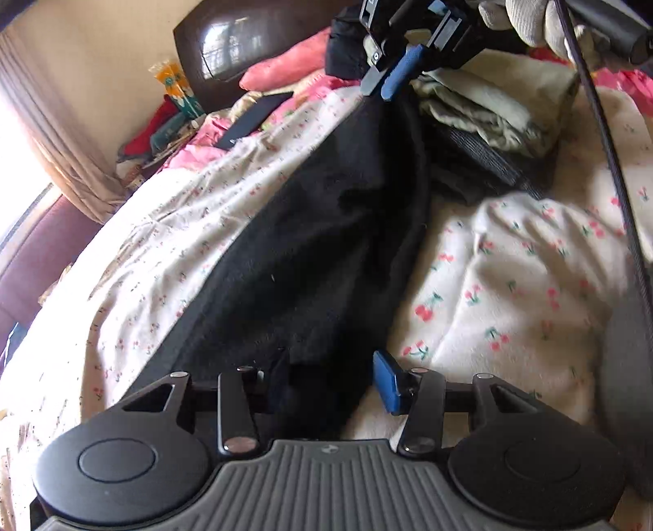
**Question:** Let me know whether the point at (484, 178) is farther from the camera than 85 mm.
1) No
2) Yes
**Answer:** 2

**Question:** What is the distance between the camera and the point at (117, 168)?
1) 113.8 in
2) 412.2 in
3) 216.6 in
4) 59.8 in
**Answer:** 4

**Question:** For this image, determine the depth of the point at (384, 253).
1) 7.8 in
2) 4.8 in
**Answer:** 1

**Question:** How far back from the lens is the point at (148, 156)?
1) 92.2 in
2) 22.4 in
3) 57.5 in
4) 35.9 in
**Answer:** 3

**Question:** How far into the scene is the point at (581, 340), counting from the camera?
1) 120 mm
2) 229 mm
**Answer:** 1

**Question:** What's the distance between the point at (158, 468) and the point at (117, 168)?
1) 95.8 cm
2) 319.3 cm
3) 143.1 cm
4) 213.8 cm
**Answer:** 4

